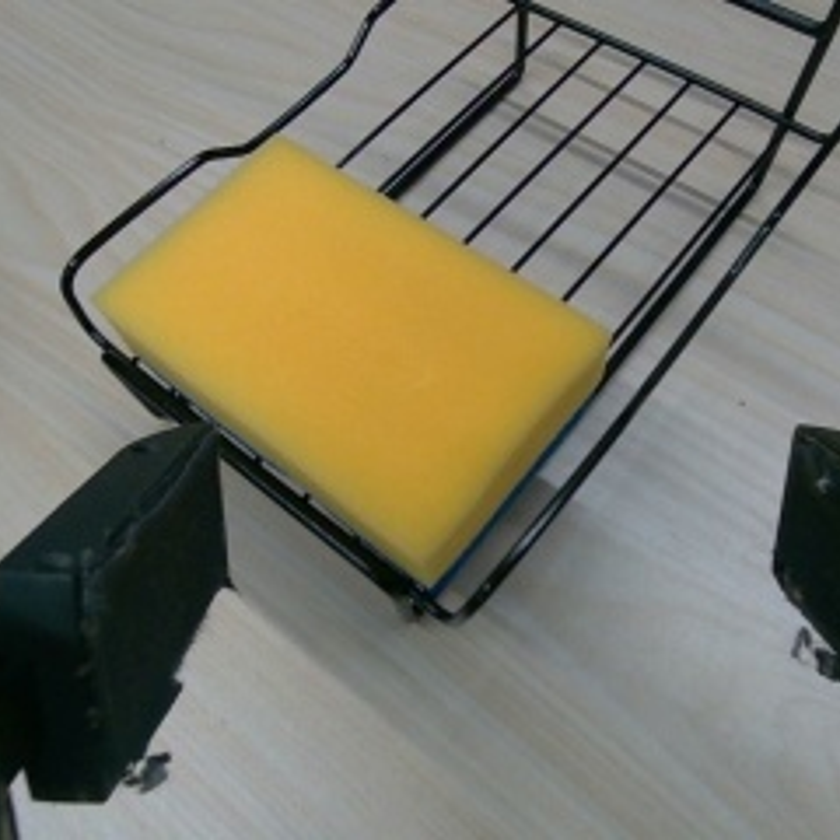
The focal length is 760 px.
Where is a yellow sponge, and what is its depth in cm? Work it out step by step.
Location: (358, 348)
Edges: (258, 450), (436, 229)
Apparent size = √((436 - 258)² + (450 - 229)²) = 284 px
Real size ≈ 7.1 cm
Depth = focal length × real size / apparent size = 760 × 7.1 / 284 = 19.0 cm
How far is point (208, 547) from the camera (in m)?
0.085
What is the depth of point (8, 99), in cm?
32.8
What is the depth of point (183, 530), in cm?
7.9
